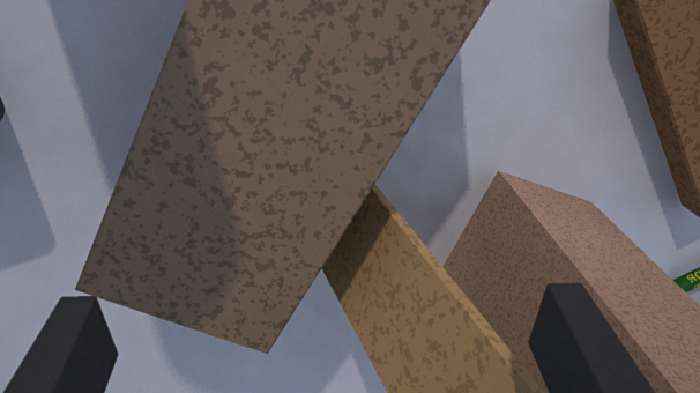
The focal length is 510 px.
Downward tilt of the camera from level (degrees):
60°
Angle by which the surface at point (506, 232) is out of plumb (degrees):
0°
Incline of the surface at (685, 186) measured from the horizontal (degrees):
90°
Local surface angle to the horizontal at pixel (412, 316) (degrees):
71°
